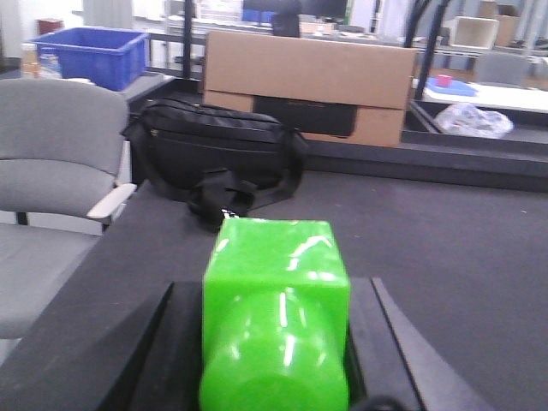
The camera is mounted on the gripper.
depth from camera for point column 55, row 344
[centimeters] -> Looks like 48.4 centimeters.
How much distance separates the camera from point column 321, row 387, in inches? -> Roughly 3.1 inches.
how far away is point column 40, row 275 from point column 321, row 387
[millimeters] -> Somewhere around 1215 millimeters.
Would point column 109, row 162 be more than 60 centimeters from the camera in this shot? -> yes
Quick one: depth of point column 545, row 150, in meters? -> Roughly 1.210 meters.
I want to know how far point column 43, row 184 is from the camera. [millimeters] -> 1233 millimeters.
